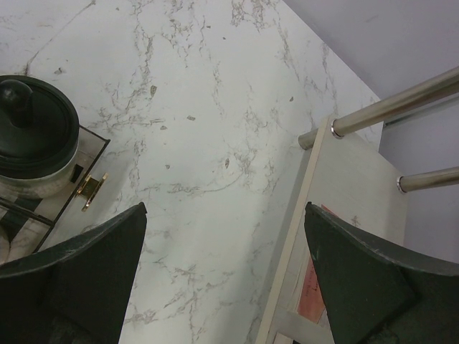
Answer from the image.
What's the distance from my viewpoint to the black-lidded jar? Close to 170mm.
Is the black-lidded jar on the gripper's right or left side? Left for the black-lidded jar.
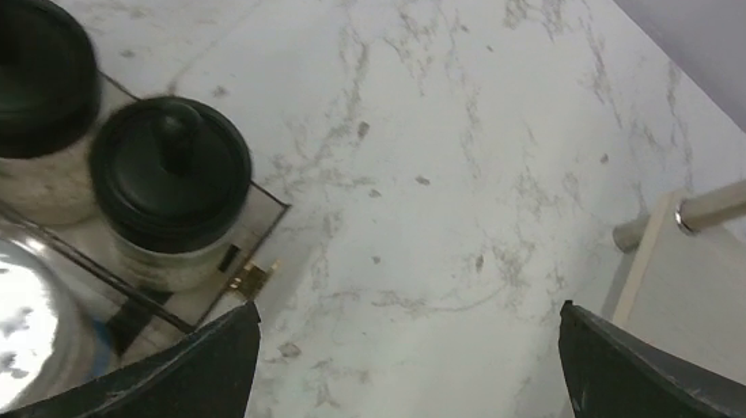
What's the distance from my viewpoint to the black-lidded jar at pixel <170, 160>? Close to 196mm.
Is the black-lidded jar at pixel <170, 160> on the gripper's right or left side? Left for the black-lidded jar at pixel <170, 160>.
